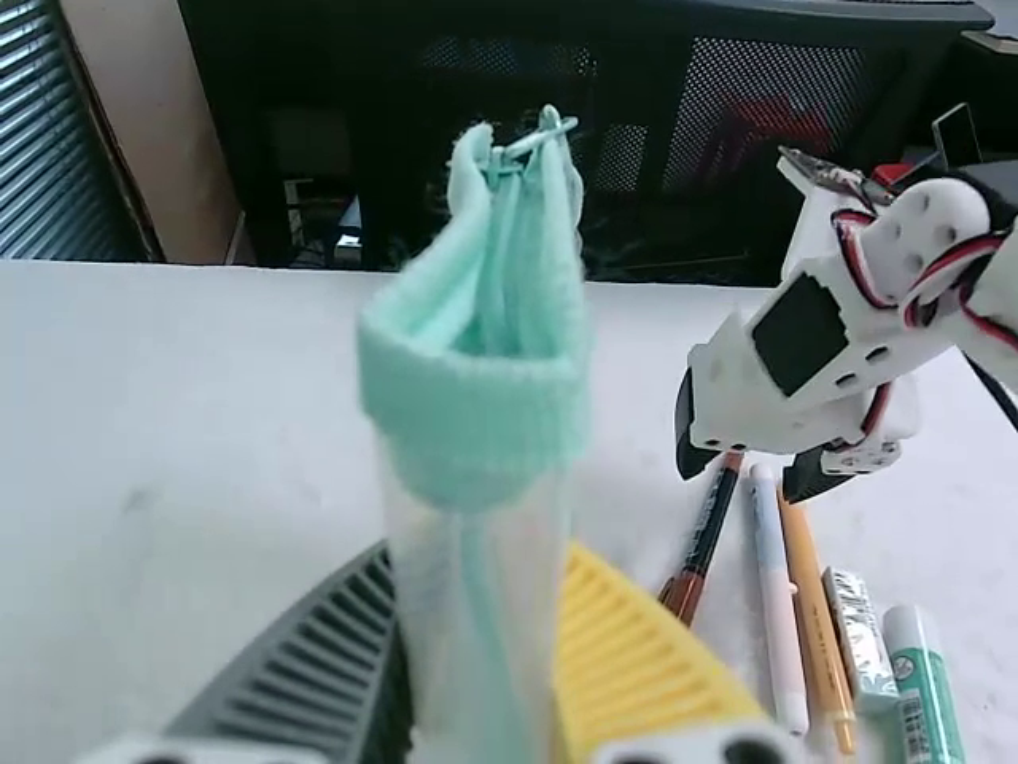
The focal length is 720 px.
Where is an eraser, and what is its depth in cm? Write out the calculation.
Pixel: (861, 640)
Opposite edges: (842, 570), (879, 711)
Size in pixels = √((879 − 842)² + (711 − 570)²) = 146 px
Real size ≈ 6.0 cm
Depth = focal length × real size / size in pixels = 720 × 6.0 / 146 = 29.6 cm
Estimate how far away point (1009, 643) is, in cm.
30.7
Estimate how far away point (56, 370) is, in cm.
38.9
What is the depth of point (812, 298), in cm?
22.8
